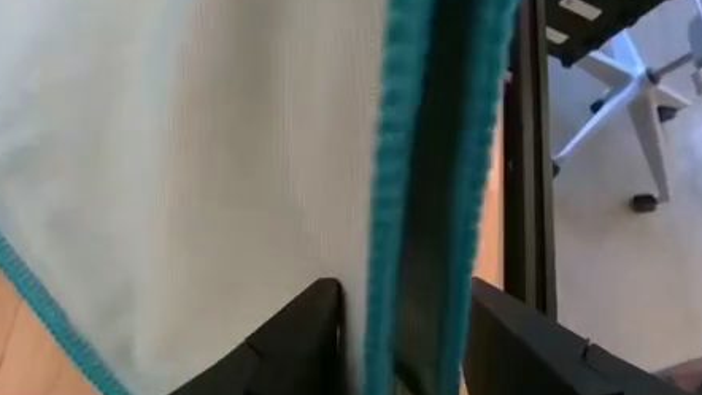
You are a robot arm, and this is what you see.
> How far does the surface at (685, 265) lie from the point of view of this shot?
1450 mm
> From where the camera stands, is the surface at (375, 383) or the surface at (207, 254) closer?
the surface at (375, 383)
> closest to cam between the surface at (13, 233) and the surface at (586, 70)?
the surface at (13, 233)
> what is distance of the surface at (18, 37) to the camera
186 mm
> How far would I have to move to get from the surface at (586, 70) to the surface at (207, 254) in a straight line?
1483 mm
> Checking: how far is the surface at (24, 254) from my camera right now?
165 mm
